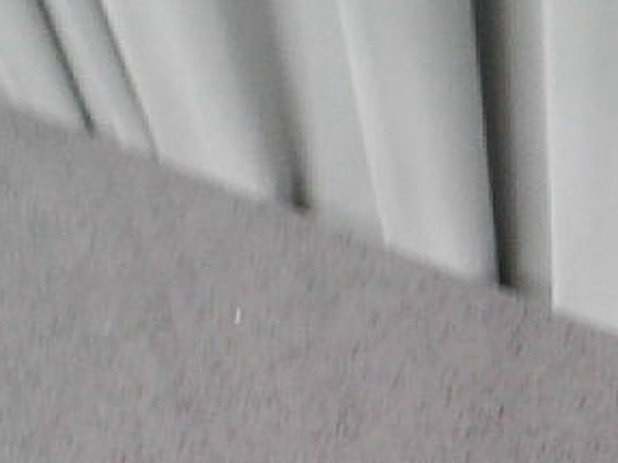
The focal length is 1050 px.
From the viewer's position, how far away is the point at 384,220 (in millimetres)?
638

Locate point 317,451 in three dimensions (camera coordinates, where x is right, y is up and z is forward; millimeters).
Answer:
(4, -116, 552)

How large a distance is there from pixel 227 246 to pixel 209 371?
0.103 meters

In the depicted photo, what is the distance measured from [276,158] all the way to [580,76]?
0.276 metres

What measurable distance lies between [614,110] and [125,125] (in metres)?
0.395

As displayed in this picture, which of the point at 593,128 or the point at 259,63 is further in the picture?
the point at 259,63

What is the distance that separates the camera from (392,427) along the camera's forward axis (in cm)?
55.3

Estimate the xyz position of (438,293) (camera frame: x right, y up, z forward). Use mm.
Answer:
(76, -37, 617)

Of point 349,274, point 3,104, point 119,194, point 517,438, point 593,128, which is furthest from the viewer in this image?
point 3,104

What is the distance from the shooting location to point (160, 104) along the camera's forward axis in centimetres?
71.2

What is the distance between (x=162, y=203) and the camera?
0.723m

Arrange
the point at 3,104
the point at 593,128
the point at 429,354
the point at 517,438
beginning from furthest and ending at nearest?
the point at 3,104 → the point at 429,354 → the point at 517,438 → the point at 593,128

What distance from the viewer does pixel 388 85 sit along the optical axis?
54.6cm

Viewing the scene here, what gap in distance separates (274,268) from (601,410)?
0.224 meters

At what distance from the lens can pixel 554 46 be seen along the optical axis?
0.462 m

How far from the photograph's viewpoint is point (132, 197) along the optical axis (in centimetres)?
73.4

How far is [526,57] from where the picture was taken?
20.57 inches

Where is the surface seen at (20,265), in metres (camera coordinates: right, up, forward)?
(-0.186, -0.023, 0.704)

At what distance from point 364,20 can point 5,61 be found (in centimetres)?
37.3

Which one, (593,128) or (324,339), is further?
(324,339)

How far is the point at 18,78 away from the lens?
0.809 meters

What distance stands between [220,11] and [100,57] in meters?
0.125

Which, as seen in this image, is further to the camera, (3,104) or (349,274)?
(3,104)
